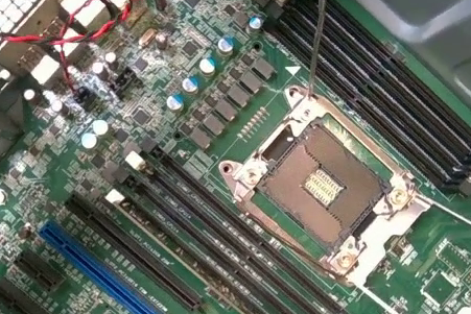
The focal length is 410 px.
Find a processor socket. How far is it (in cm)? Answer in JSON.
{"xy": [325, 182], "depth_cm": 23.3}
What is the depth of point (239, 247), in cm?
22.8
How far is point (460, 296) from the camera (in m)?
0.240
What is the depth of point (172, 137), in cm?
22.8
